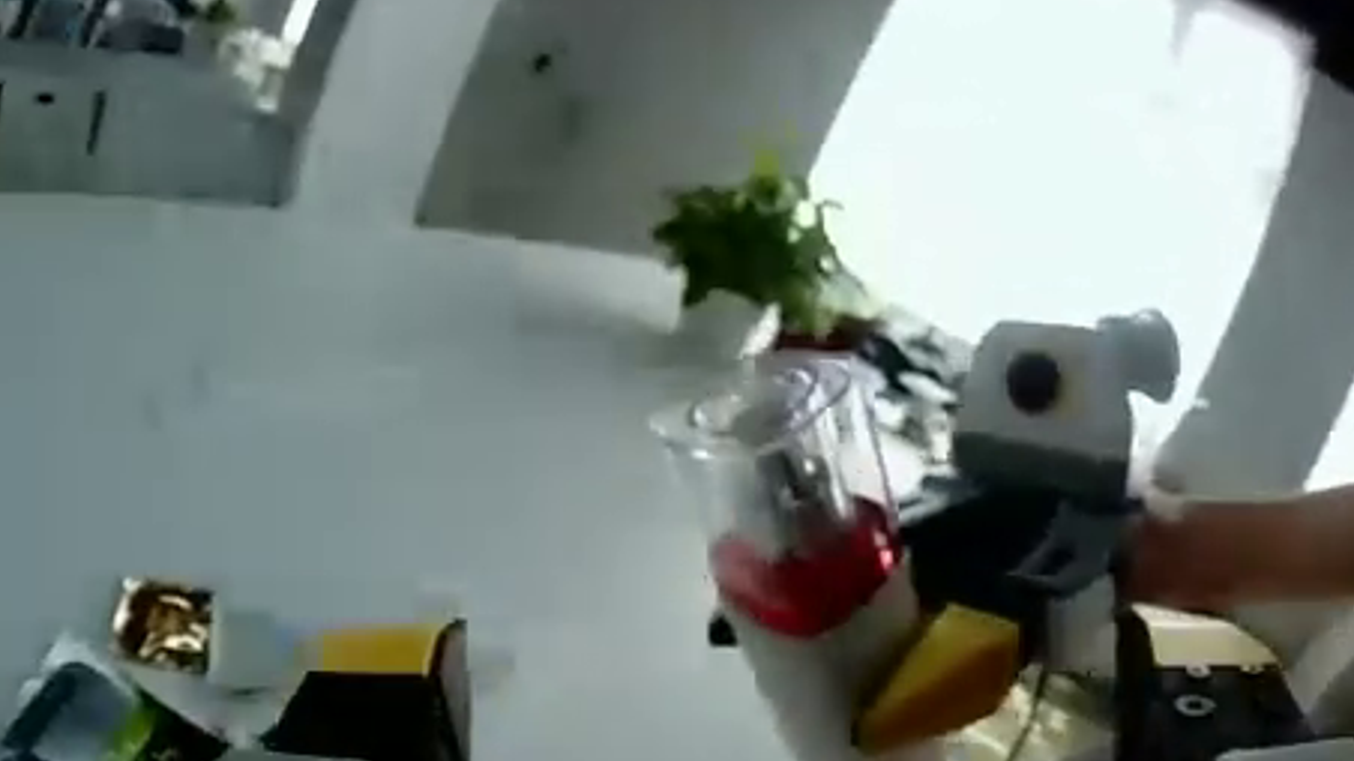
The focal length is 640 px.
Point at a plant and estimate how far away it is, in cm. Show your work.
Location: (750, 238)
Edges: (669, 217), (838, 258)
Span in pixels = √((838 - 669)² + (258 - 217)²) = 174 px
Real span ≈ 30.2 cm
Distance = focal length · real span / span in pixels = 640 · 30.2 / 174 = 111.1 cm
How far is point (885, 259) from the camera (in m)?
2.471
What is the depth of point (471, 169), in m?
3.047
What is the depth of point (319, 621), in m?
0.280
